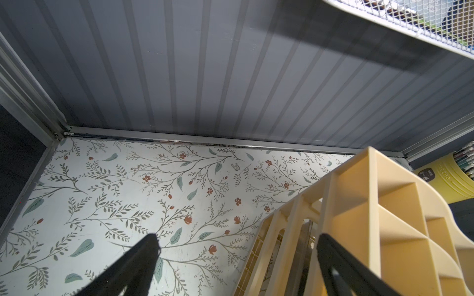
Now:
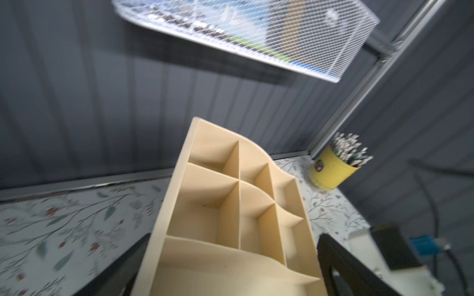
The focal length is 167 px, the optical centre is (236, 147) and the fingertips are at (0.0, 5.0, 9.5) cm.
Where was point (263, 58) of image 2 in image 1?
[442, 43]
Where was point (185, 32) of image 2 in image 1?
[375, 14]
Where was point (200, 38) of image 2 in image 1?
[386, 20]
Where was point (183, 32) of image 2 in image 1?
[373, 15]
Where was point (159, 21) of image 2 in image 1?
[357, 4]
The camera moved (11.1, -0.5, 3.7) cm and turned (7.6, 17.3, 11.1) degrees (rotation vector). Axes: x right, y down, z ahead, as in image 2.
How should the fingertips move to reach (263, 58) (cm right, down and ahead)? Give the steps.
Same point in image 1: (442, 43)
Lens distortion: small
Without the rotation = (442, 43) rotated by (-7.6, -17.3, -11.1) degrees = (325, 68)
Parallax in x = 325 − 263 = 62 px
Pixels from centre = 325 − 236 = 89 px
Depth = (focal length × move right − pixels from centre × move ahead) ÷ parallax = (167 × 11.1 − 89 × 3.7) ÷ 62 = (1853.7 − 329.3) ÷ 62 = 1524.4 ÷ 62 = 24.6 cm
Right of the camera ≈ 3.9 cm
Down from the camera ≈ -12.4 cm
Offset = (right, down, depth) − fingertips = (3.9, -12.4, 24.6) − (0.0, 5.0, 9.5) = (3.9, -17.4, 15.1) cm
Is that point where the fingertips would close? no
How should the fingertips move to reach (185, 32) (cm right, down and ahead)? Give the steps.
Same point in image 1: (375, 14)
Lens distortion: small
Without the rotation = (375, 14) rotated by (-7.6, -17.3, -11.1) degrees = (279, 48)
Parallax in x = 279 − 185 = 94 px
Pixels from centre = 279 − 236 = 43 px
Depth = (focal length × move right − pixels from centre × move ahead) ÷ parallax = (167 × 11.1 − 43 × 3.7) ÷ 94 = (1853.7 − 159.1) ÷ 94 = 1694.6 ÷ 94 = 18.0 cm
Right of the camera ≈ -5.6 cm
Down from the camera ≈ -11.7 cm
Offset = (right, down, depth) − fingertips = (-5.6, -11.7, 18.0) − (0.0, 5.0, 9.5) = (-5.6, -16.7, 8.5) cm
Is that point where the fingertips would close? no
